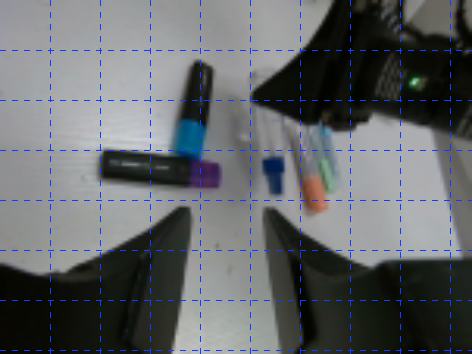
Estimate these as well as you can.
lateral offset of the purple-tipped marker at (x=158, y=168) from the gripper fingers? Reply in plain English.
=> Approximately 0.062 m left.
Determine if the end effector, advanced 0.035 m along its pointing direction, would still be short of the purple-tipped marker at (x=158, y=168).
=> yes
